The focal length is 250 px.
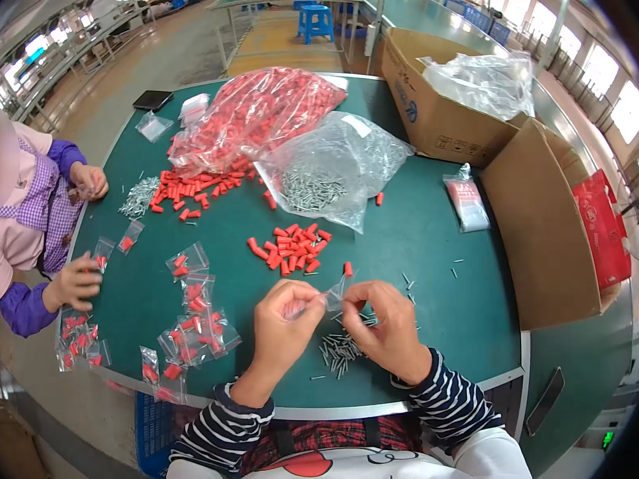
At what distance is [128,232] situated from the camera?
1.222 ft

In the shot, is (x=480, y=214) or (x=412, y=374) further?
(x=480, y=214)

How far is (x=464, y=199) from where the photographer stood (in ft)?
1.343

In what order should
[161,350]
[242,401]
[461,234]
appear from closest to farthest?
[242,401], [161,350], [461,234]

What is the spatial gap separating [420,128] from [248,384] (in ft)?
1.692

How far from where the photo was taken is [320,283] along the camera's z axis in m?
0.365

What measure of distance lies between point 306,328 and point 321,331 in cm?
9.4

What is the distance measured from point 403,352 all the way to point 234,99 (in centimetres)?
51.9

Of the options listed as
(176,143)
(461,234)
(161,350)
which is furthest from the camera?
(461,234)

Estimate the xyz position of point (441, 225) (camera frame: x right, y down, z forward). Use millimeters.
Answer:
(224, -26, 412)

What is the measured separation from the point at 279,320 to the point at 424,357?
0.577ft

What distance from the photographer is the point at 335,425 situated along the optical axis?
310 mm

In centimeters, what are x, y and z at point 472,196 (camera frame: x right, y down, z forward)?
(30.7, -8.7, 41.6)

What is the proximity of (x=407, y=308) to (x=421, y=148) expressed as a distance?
0.353m

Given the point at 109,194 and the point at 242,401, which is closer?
the point at 242,401

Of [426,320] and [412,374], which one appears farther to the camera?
[426,320]

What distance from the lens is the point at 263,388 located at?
0.240m

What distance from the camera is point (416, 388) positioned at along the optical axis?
0.789 feet

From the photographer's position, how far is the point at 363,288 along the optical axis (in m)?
0.259

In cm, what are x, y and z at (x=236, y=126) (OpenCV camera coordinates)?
(-15.5, -21.9, 41.5)

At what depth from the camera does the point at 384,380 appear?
0.307 metres

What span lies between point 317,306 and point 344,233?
15.9 cm

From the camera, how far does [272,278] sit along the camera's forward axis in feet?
1.185
